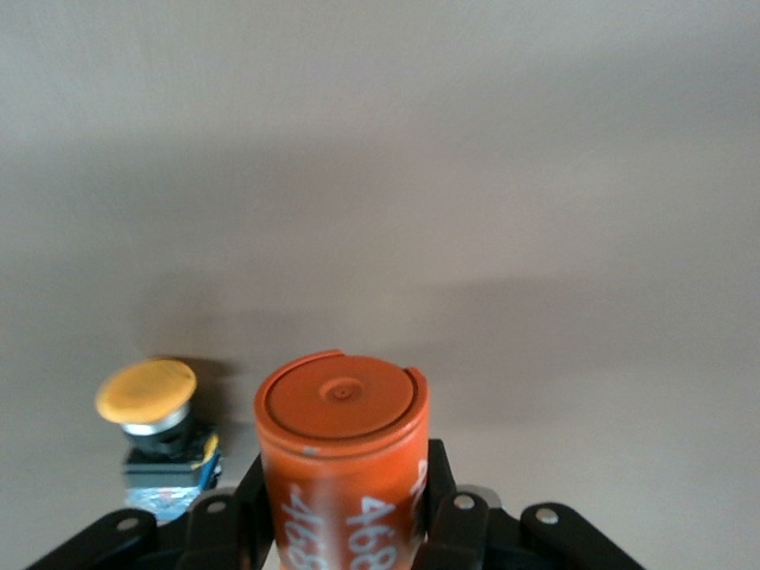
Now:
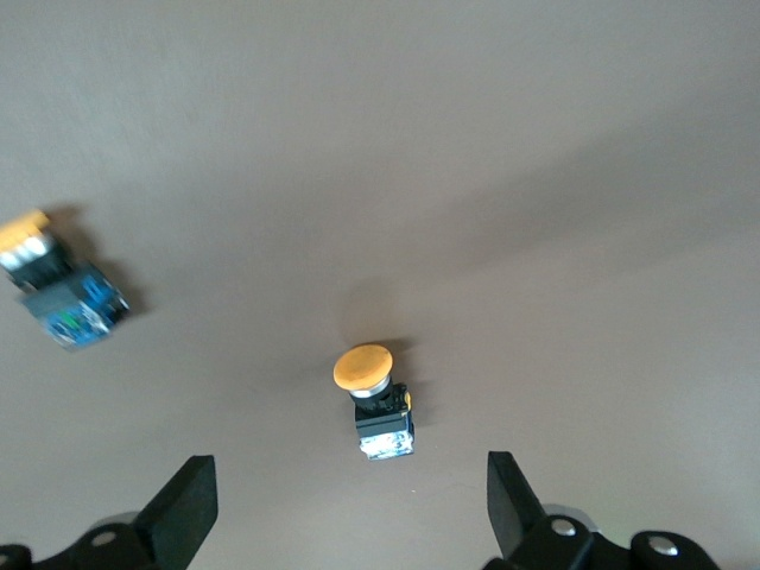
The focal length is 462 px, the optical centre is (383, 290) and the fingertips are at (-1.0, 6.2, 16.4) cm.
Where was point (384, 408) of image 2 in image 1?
[166, 454]
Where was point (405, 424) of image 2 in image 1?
[198, 479]
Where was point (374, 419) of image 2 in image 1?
[152, 466]
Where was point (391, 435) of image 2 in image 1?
[176, 490]
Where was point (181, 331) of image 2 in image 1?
out of view
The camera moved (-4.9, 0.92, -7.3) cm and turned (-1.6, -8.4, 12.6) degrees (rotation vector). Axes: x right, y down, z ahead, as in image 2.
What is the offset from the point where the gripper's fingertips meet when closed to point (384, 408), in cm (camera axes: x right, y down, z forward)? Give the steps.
Same point in image 1: (166, 454)
Lens distortion: small
Without the rotation = (166, 454) rotated by (1.6, 8.4, -12.6) degrees = (281, 466)
Disparity in x = 281 - 384 = -103 px
Pixels from centre = 281 - 383 = -102 px
Depth = (focal length * move right - pixels from centre * move ahead) / disparity = (462 * (-4.9) - (-102) * (-7.3)) / (-103) = (-2263.8 - 744.6) / (-103) = -3008.4 / (-103) = 29.2 cm
Right of the camera = (x - centre x) * depth / focal length = (384 - 383) * 29.2 / 462 = 0.1 cm
Down from the camera = (y - centre y) * depth / focal length = (408 - 290) * 29.2 / 462 = 7.5 cm
From the fingertips = (right, down, depth) - fingertips = (0.1, 7.5, 29.2) - (-1.0, 6.2, 16.4) = (1.1, 1.3, 12.8) cm
Would closing now pinch that exact spot? no
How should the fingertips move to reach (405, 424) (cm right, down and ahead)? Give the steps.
Same point in image 1: (198, 479)
Lens distortion: small
Without the rotation = (198, 479) rotated by (1.6, 8.4, -12.6) degrees = (315, 484)
Disparity in x = 315 - 405 = -90 px
Pixels from centre = 315 - 383 = -68 px
Depth = (focal length * move right - pixels from centre * move ahead) / disparity = (462 * (-4.9) - (-68) * (-7.3)) / (-90) = (-2263.8 - 496.4) / (-90) = -2760.2 / (-90) = 30.7 cm
Right of the camera = (x - centre x) * depth / focal length = (405 - 383) * 30.7 / 462 = 1.5 cm
Down from the camera = (y - centre y) * depth / focal length = (424 - 290) * 30.7 / 462 = 8.9 cm
From the fingertips = (right, down, depth) - fingertips = (1.5, 8.9, 30.7) - (-1.0, 6.2, 16.4) = (2.5, 2.7, 14.3) cm
Would closing now pinch that exact spot? no
